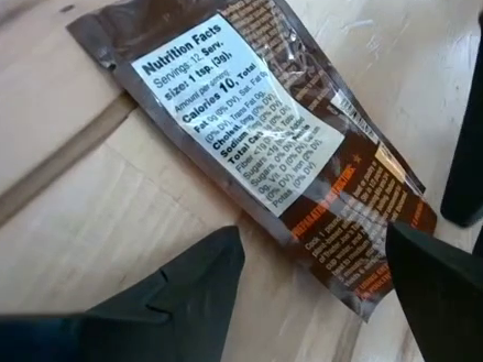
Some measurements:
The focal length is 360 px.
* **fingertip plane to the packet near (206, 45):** 1.6cm
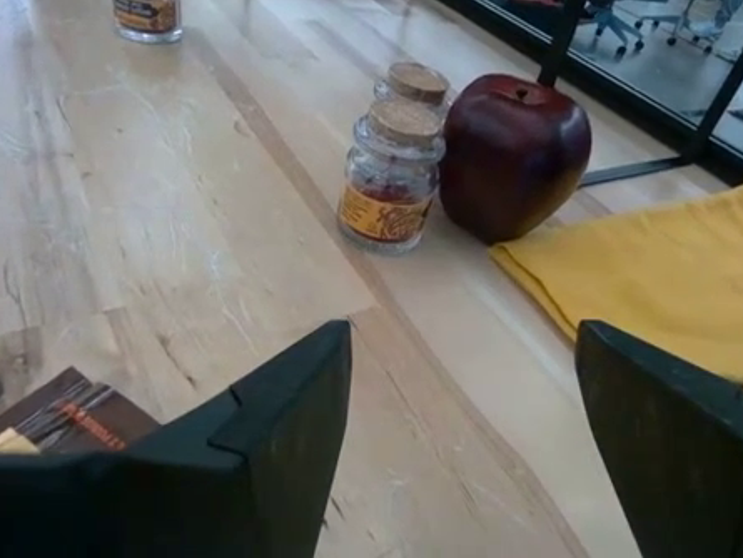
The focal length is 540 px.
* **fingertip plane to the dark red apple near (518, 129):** 13.3cm
